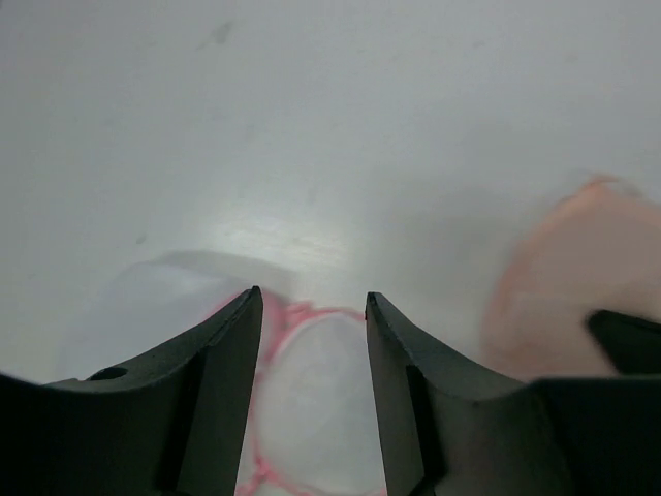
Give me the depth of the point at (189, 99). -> approx. 0.39 m
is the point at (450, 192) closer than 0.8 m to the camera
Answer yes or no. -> yes
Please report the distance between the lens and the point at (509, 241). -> approx. 0.35 m
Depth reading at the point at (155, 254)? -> approx. 0.37 m
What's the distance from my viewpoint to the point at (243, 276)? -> approx. 0.37 m
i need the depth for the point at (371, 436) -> approx. 0.34 m
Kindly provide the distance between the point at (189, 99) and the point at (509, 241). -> approx. 0.32 m
